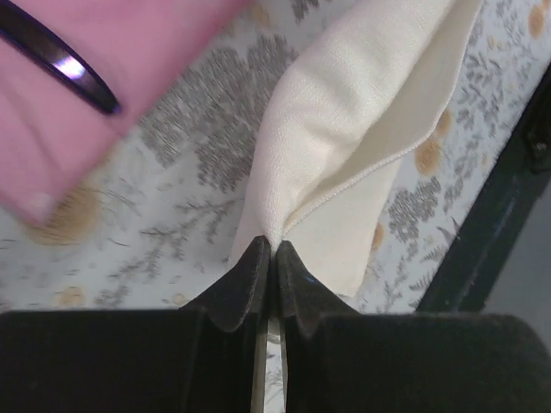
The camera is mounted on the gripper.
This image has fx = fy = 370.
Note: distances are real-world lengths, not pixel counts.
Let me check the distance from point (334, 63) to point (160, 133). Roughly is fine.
0.12 m
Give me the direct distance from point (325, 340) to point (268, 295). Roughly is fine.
0.06 m
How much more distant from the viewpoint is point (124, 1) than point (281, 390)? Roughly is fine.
0.14 m
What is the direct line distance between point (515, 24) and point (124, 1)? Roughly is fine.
0.45 m
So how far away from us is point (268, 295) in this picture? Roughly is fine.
0.09 m
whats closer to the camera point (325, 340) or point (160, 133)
Point (325, 340)
